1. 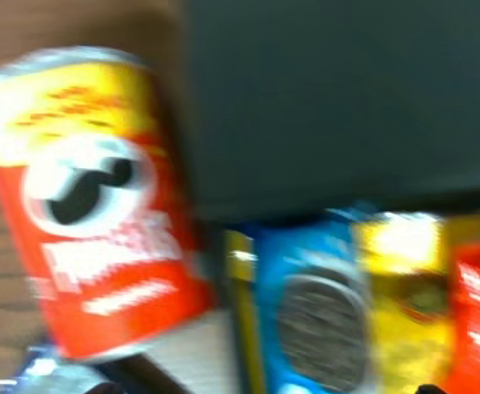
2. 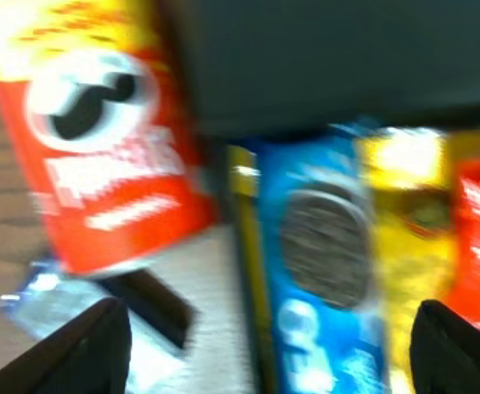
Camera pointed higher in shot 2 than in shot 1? no
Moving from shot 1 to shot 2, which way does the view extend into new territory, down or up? down
